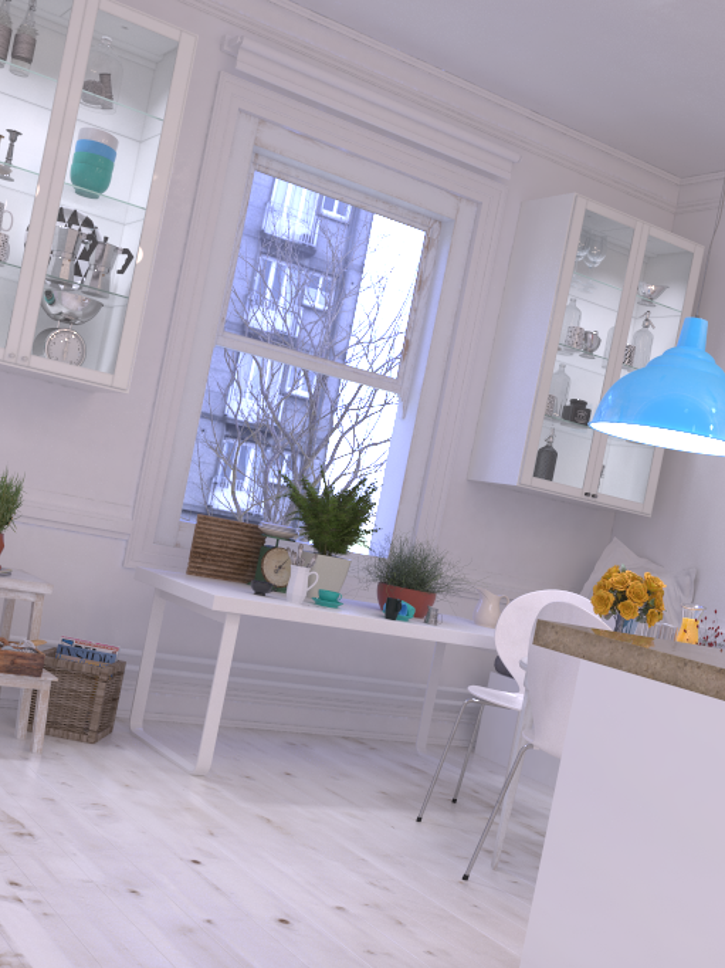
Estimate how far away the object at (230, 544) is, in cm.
490.4
